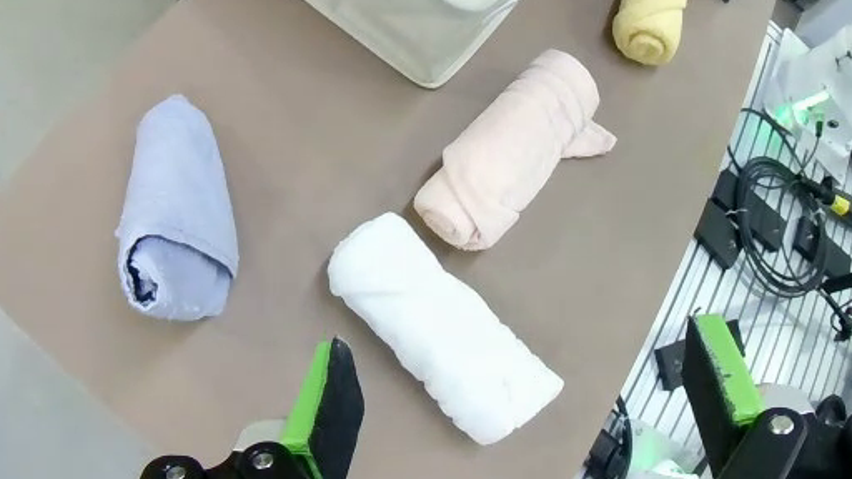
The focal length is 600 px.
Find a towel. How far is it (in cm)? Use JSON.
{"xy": [480, 371], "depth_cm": 45.9}
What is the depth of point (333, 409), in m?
0.12
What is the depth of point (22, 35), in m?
1.31
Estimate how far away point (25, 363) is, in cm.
107.5
